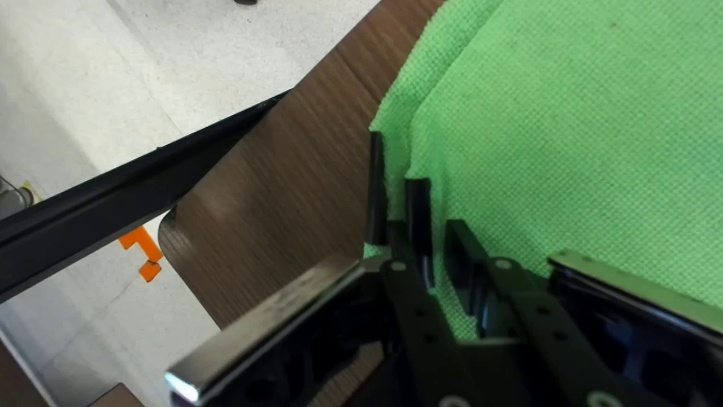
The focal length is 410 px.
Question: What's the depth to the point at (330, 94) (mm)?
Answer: approximately 183 mm

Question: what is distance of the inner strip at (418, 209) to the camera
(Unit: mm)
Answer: approximately 167 mm

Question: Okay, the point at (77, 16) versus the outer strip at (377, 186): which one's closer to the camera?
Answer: the outer strip at (377, 186)

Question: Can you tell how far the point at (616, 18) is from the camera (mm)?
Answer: approximately 147 mm

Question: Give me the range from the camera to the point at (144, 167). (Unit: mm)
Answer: approximately 193 mm

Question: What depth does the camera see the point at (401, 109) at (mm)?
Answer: approximately 172 mm

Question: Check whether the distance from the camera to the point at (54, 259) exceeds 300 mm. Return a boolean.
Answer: false

